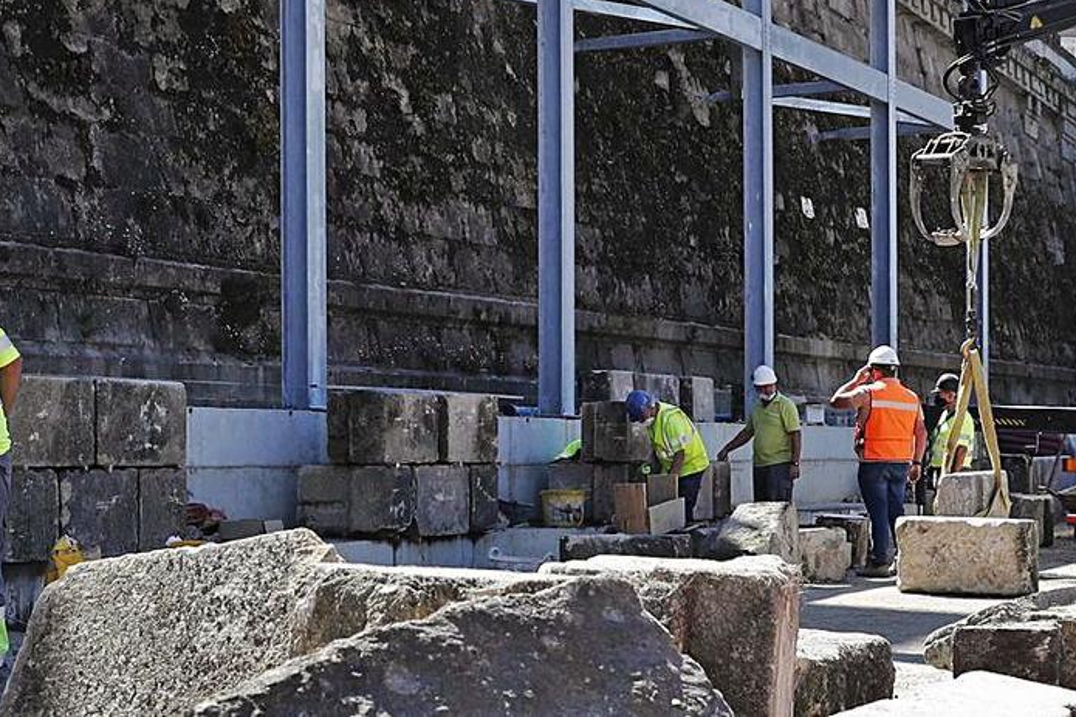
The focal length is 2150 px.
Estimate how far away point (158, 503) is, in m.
9.71
